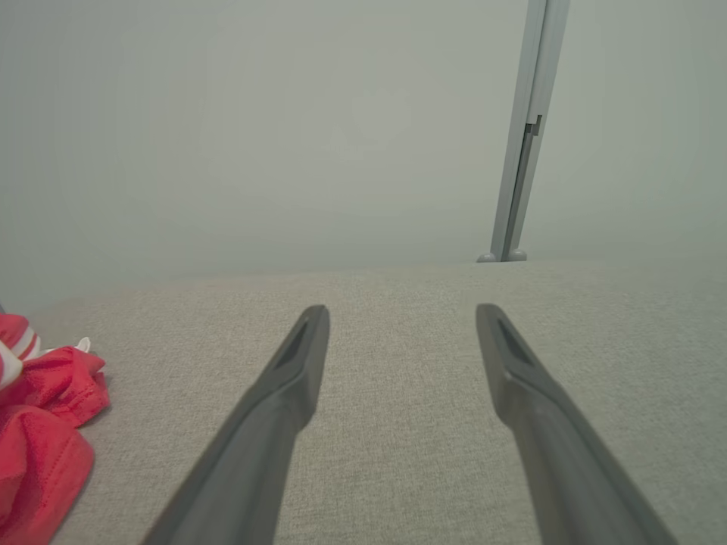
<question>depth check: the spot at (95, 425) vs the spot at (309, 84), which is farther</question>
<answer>The spot at (309, 84)</answer>
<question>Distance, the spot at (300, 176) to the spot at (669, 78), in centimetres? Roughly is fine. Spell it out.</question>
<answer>Sixty-eight centimetres</answer>
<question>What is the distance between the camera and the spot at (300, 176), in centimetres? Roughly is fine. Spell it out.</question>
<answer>Sixty-six centimetres</answer>
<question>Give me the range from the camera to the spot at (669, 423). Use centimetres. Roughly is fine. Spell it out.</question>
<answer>Twenty-one centimetres</answer>
